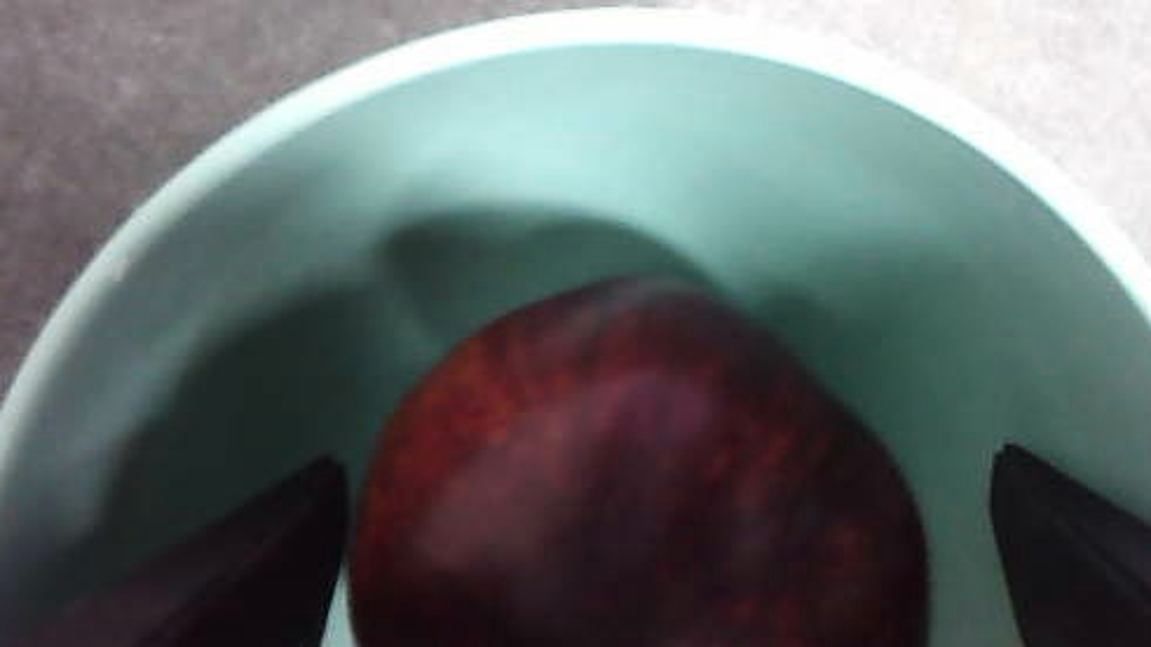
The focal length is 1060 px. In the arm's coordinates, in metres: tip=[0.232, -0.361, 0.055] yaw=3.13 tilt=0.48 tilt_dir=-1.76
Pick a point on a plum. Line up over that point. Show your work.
Plum: pixel (638, 537)
Going straight down, the gripper lands at: (682, 482)
Error right in the image ≈ -0.006 m
Error up in the image ≈ -0.001 m
Image right, in the arm's axes = (cos(yaw), sin(yaw)) = (cos(3.13), sin(3.13)) = (-1.000, 0.012)
Image up, in the arm's axes = (-sin(yaw), cos(yaw)) = (-0.012, -1.000)
Move = error right × image right + error up × image up = -0.006 × (-1.000, 0.012) + (-0.001) × (-0.012, -1.000) = (0.006, 0.001) m
Target = tip + move = (0.232, -0.361) + (0.006, 0.001) = (0.238, -0.360) m
Distance to move = √(0.006² + 0.001²) = 0.006 m
Already lined up (within 0.02 m)? 0.006 < 0.02, so yes
